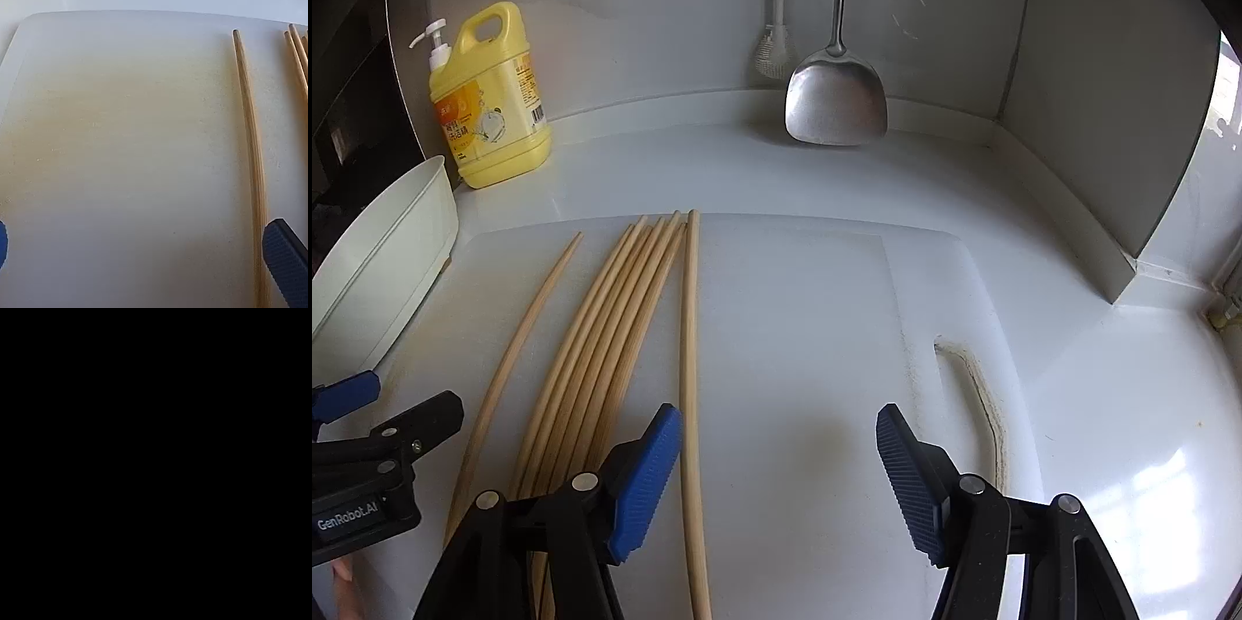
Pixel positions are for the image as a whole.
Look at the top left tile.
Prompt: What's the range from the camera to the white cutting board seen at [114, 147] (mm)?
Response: 156 millimetres

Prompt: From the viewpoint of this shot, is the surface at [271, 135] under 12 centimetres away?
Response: no

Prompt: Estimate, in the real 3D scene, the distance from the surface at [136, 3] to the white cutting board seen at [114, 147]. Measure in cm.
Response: 13 centimetres

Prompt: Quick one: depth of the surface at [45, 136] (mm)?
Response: 157 millimetres

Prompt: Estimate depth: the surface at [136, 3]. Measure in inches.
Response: 9 inches

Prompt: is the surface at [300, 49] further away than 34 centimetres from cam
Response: no

